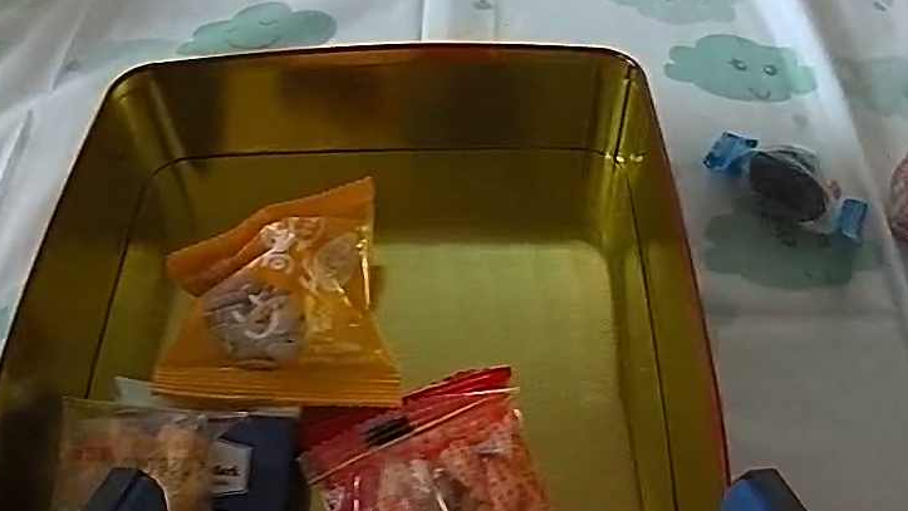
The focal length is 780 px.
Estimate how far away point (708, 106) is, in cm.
29.6
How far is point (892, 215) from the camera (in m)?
0.254
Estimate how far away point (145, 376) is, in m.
0.231
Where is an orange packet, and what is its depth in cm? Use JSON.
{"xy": [278, 324], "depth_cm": 20.9}
